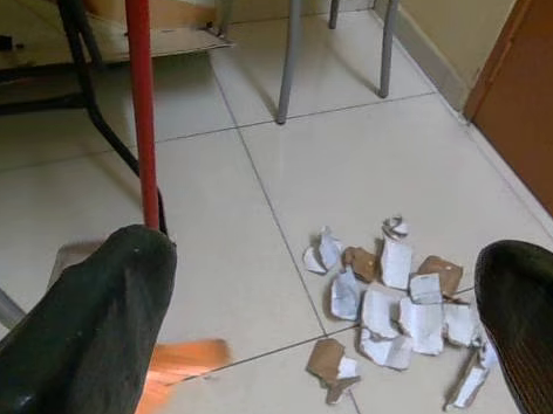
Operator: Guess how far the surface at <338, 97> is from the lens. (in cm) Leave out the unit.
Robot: 127.1
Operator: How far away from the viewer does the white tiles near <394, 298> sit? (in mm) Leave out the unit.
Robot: 894
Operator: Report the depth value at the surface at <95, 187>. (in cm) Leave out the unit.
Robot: 102.2
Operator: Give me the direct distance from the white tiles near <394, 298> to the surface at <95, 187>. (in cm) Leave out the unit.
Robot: 65.7
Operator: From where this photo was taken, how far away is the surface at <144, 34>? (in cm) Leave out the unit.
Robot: 45.8
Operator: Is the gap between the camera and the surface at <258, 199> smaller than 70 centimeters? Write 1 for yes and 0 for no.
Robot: 0
